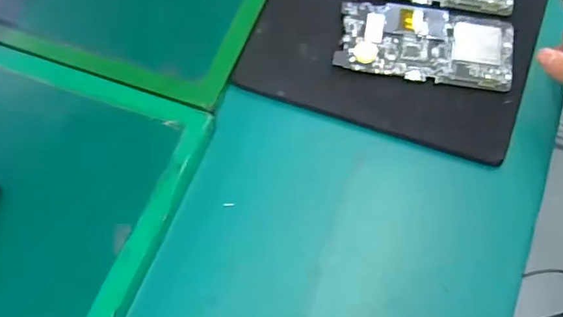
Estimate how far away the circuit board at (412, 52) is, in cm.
43.5
